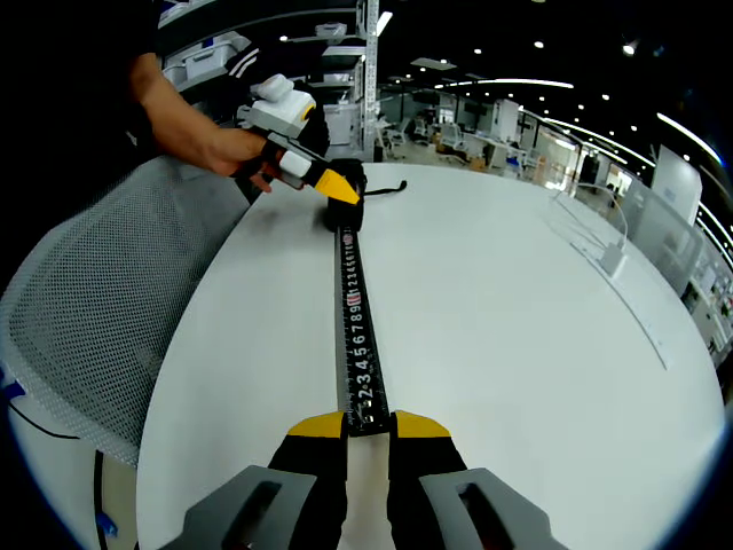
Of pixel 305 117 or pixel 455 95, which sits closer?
pixel 305 117

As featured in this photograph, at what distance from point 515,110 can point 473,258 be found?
5735mm

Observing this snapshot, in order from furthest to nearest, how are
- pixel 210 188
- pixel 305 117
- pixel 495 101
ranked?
pixel 495 101 > pixel 210 188 > pixel 305 117

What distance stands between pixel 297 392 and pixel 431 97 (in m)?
5.97

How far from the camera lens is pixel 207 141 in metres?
0.20

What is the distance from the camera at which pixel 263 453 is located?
109mm

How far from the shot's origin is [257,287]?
0.22 m

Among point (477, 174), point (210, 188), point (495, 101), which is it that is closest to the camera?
point (210, 188)

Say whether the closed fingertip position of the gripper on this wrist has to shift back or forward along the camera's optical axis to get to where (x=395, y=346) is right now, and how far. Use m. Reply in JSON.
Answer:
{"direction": "forward", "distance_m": 0.046}

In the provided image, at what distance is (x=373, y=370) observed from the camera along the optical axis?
0.14 m

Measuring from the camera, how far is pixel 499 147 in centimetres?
331.4

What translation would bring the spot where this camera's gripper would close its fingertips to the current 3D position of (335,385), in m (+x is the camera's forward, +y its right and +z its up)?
(0.022, -0.026, 0.002)

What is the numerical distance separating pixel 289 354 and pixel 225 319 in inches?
2.89

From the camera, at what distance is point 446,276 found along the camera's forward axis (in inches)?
9.25

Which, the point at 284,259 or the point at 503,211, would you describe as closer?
the point at 284,259

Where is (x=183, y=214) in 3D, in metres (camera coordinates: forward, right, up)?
(0.235, -0.239, 0.101)

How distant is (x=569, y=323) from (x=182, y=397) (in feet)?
1.16

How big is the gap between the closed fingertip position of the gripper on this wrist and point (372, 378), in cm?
1.5

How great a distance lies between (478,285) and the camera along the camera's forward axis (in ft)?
0.74

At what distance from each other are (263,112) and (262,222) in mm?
160

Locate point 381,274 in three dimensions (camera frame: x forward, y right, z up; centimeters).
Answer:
(23.3, 1.2, 1.8)

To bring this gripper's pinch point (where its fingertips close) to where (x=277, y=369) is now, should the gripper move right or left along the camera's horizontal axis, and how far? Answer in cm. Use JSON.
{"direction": "left", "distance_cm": 6.7}

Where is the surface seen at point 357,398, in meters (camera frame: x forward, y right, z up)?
(0.124, -0.006, -0.057)

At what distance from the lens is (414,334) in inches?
7.14

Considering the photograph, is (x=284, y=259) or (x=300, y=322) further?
(x=284, y=259)

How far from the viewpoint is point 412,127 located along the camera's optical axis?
432.0 centimetres

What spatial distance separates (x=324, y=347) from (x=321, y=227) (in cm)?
18.6
